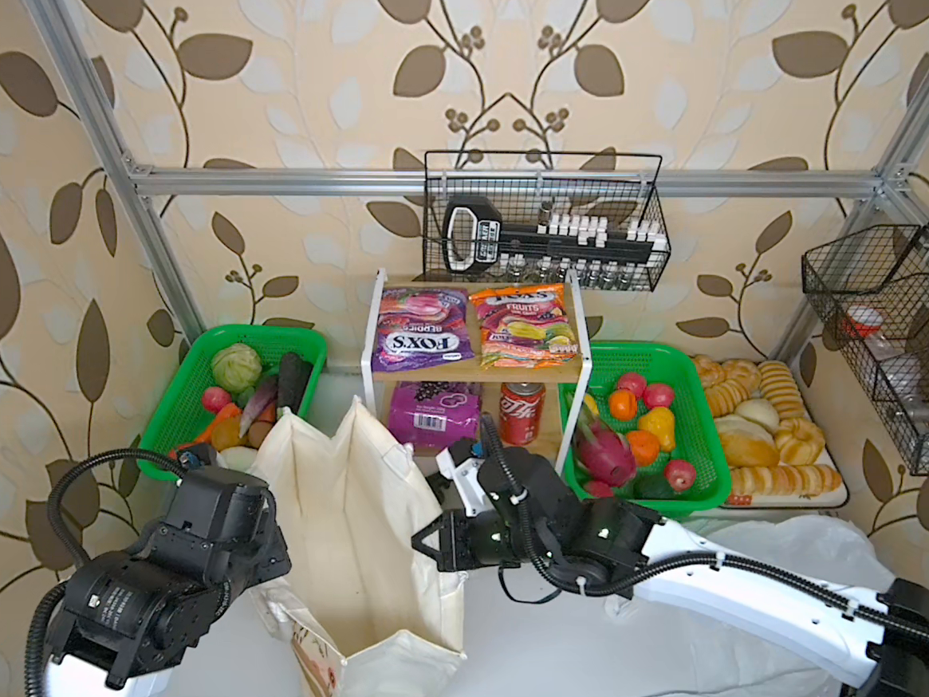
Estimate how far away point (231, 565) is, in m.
0.480
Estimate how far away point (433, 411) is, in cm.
85.6
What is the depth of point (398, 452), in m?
0.713
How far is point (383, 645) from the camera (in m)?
0.573
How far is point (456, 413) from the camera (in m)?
0.865
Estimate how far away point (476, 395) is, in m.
0.883
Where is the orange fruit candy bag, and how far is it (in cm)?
(515, 331), 77.0 cm
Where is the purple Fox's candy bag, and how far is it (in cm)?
(411, 332), 78.1 cm
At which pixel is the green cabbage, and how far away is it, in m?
(237, 368), 1.122 m
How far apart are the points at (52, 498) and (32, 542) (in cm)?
31.9
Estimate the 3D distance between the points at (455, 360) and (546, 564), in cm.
31.5
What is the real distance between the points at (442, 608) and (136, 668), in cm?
33.0
